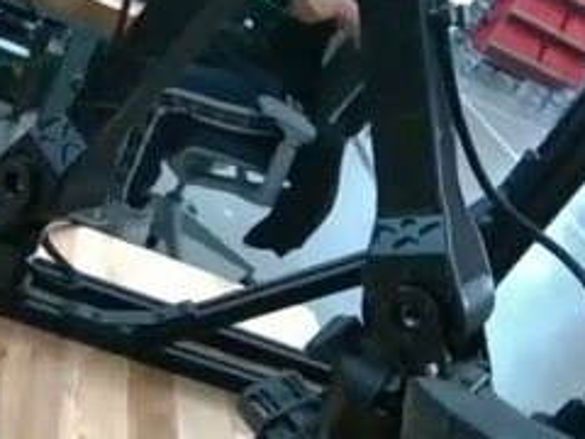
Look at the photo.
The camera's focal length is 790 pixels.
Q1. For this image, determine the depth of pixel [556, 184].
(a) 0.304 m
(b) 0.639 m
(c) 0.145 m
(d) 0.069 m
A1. b

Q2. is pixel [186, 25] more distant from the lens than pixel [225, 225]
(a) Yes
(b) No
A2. b

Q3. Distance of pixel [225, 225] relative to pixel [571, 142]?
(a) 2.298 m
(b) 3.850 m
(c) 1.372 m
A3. a

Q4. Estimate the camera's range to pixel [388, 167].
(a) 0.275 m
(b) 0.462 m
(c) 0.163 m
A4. b

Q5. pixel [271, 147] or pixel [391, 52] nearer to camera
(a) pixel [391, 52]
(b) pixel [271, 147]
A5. a

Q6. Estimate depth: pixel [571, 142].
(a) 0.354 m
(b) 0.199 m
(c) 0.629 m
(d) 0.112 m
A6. c

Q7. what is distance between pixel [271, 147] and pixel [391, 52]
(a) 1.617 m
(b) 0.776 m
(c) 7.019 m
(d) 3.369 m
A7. a

